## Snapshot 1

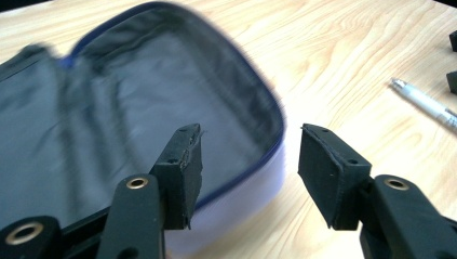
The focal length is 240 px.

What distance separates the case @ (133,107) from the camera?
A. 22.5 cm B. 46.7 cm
A
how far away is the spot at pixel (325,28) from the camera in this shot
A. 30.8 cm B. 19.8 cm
A
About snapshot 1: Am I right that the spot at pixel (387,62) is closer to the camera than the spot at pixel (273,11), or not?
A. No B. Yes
B
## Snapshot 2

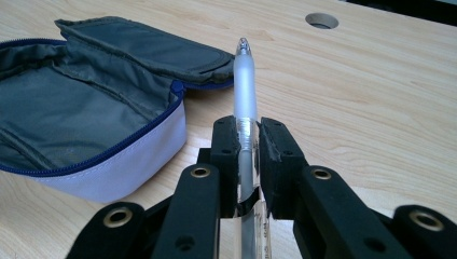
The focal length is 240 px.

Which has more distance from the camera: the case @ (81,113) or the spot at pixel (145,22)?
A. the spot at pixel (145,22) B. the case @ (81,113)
A
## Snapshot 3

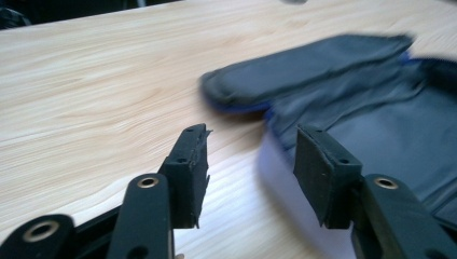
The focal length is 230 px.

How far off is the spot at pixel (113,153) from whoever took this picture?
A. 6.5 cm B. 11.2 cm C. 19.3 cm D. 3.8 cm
C
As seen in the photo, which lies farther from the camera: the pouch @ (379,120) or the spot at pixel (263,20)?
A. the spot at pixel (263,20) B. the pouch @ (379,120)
A
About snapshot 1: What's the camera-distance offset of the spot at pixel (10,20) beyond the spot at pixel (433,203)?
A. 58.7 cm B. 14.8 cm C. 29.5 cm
B
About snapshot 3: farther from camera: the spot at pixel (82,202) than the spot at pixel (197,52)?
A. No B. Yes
A
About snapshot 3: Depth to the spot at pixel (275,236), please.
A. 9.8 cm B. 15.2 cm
B
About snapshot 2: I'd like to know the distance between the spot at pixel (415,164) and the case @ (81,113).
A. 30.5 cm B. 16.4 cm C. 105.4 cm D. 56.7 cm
A
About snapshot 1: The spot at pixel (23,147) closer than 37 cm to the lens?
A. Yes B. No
A
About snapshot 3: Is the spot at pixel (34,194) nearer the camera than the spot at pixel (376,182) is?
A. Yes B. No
B
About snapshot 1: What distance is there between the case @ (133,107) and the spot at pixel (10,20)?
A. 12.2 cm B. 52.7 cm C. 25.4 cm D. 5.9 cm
C
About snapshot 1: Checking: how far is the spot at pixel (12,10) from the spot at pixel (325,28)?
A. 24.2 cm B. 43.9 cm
B
